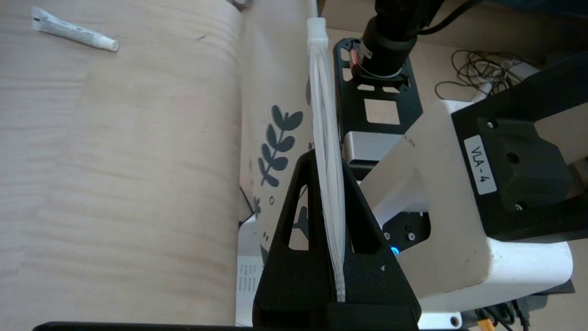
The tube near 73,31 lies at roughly 271 millimeters from the camera.
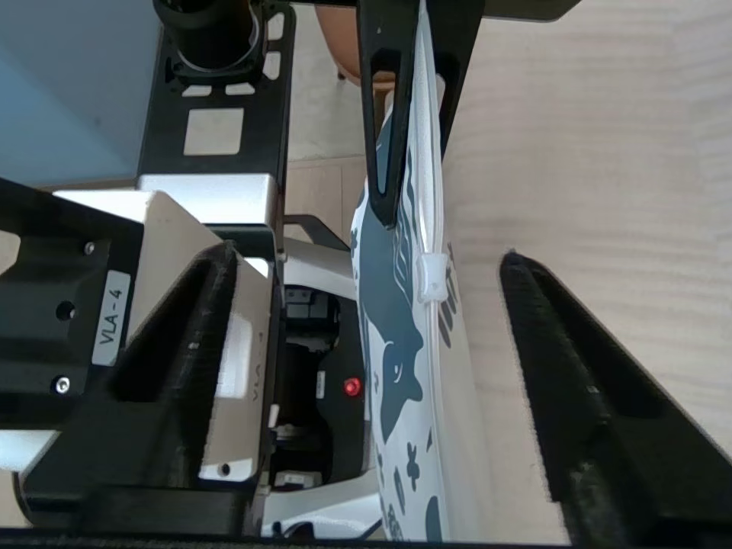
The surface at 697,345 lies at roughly 256 millimeters from the camera.
